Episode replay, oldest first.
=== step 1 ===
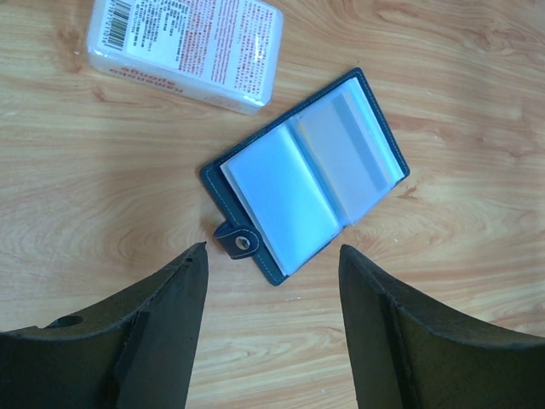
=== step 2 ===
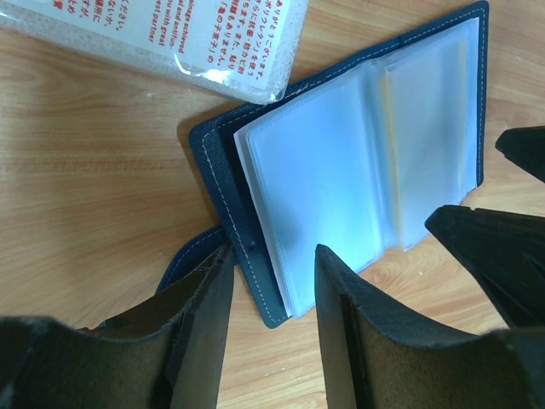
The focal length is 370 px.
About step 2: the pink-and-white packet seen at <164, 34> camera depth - 9 cm
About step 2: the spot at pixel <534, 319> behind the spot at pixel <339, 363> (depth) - 4 cm
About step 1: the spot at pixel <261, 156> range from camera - 26 cm
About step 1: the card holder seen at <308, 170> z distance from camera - 28 cm
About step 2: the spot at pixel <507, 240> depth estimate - 13 cm
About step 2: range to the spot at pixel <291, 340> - 19 cm
